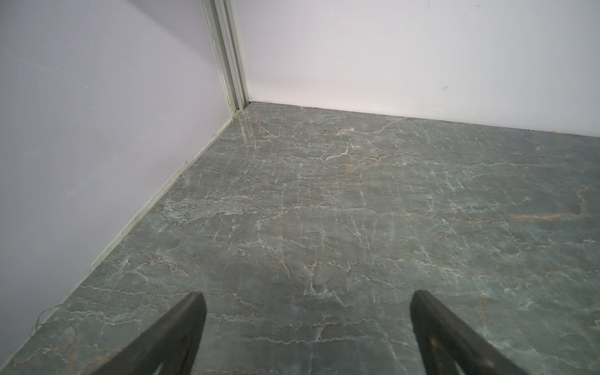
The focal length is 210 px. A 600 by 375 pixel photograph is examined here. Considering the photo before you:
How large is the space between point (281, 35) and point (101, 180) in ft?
1.164

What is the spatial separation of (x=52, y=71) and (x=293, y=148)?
258mm

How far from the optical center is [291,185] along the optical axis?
0.270 m

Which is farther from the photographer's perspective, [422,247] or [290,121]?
[290,121]

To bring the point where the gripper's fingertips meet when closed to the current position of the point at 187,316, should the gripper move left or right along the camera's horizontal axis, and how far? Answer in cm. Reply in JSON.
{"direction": "left", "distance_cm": 4.7}

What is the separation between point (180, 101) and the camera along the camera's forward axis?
1.107 ft

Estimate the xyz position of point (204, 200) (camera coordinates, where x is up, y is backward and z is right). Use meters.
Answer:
(-0.017, -0.258, -0.120)

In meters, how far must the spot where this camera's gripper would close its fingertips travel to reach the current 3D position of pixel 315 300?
0.092

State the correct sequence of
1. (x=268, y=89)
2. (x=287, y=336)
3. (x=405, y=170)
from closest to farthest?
(x=287, y=336) → (x=405, y=170) → (x=268, y=89)

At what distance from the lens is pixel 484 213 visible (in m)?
0.231

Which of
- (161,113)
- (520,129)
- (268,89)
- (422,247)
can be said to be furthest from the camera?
(268,89)

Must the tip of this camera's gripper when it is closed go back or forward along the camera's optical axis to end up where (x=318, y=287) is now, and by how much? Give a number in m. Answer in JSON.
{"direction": "forward", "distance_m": 0.089}

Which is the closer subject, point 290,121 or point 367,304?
point 367,304

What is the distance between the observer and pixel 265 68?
1.429 ft

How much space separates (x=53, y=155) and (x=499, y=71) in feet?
1.922

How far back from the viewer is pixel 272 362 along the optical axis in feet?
0.493

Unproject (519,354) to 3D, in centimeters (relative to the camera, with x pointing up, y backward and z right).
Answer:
(-11.3, -14.9, 15.3)

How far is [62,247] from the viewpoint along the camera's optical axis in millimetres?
217

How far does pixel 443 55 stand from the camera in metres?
0.341

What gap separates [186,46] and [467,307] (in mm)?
469

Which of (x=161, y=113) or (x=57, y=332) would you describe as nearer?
(x=57, y=332)

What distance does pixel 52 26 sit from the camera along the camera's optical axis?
0.193 metres

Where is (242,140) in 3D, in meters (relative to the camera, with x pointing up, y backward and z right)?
(0.068, -0.343, -0.099)

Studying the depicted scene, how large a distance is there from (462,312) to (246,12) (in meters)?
0.505

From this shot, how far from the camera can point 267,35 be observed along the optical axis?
0.399m

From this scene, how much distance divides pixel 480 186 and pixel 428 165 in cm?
6.1

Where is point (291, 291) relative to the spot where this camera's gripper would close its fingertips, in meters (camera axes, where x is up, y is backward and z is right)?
(-0.036, -0.088, -0.010)
